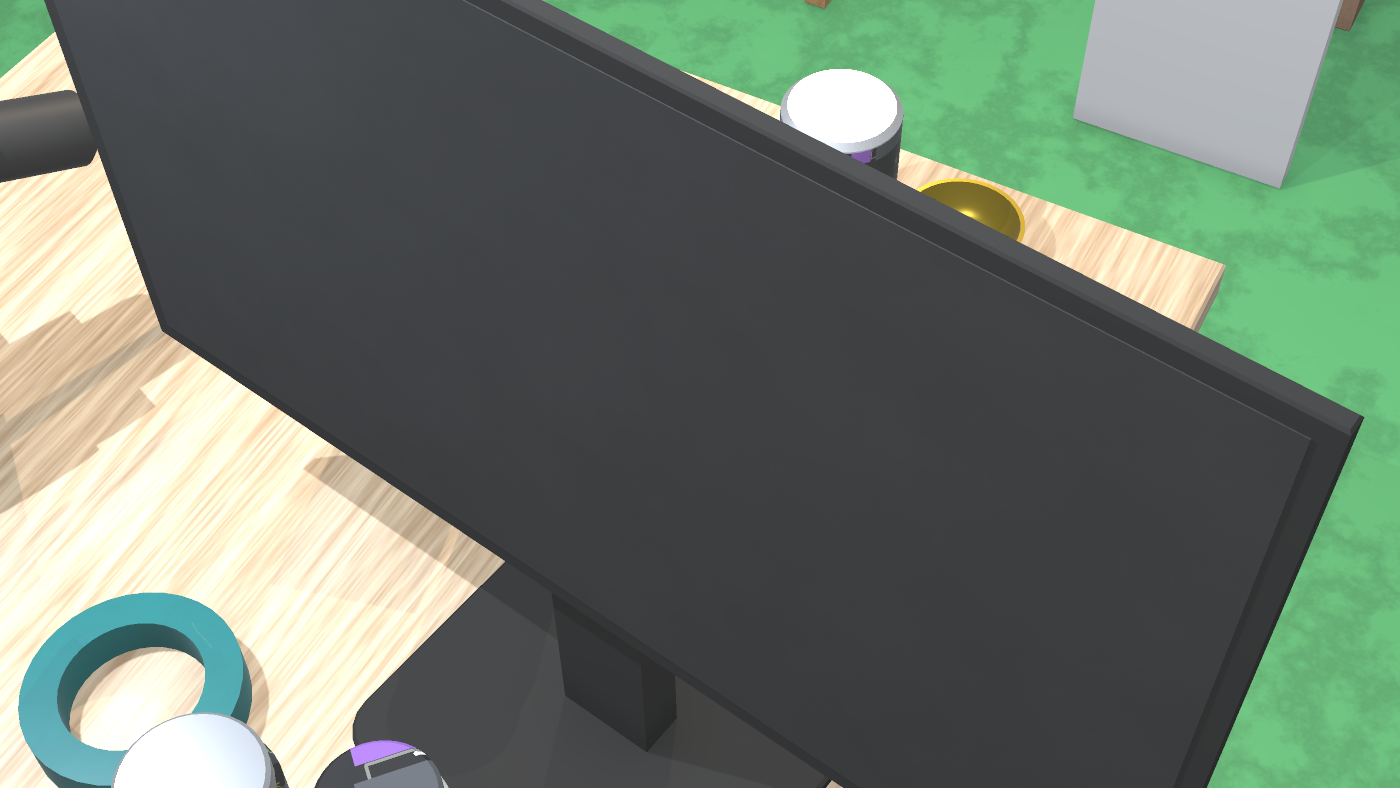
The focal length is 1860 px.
Could you tell me how far apart the monitor at x=706, y=409 and the spot at x=918, y=528 really are? (in millimetres) Number only.
Answer:
92
In this picture, how far from the camera is the spot at x=159, y=357? (in millimetres) Number only.
Answer:
1141
how far away is the spot at x=672, y=702 from the spot at x=366, y=657
(in millimetres) Number only.
Answer:
175
The spot at x=672, y=702 and the monitor at x=706, y=409: which is further from the camera?
Answer:
spot at x=672, y=702
At what distance from the camera does the spot at x=490, y=608 appear? (in millimetres) Number only.
Answer:
1011
Is the spot at x=1300, y=14 at less than 1000 mm from the camera? Write 1 for yes and 0 for no.
Answer:
0
Pick the nearer of the spot at x=1087, y=90 and the spot at x=366, y=657.
Answer:
spot at x=366, y=657
how far is the spot at x=1087, y=90 from the spot at x=159, y=357 in real life
(in millimetres) Number only.
Answer:
1676
